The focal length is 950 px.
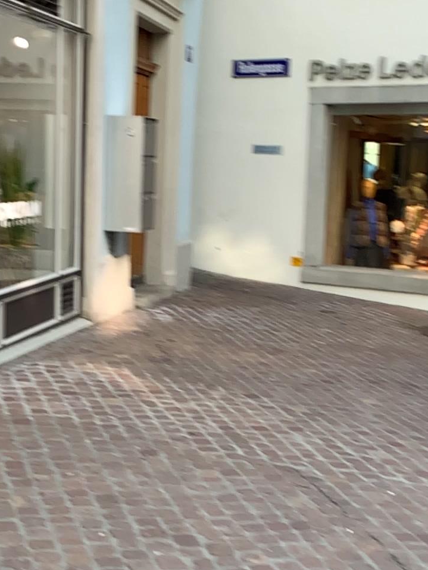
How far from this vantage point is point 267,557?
134 inches

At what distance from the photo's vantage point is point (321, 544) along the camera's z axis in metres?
3.60

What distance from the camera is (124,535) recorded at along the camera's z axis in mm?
3411

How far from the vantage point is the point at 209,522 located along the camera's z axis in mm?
3648
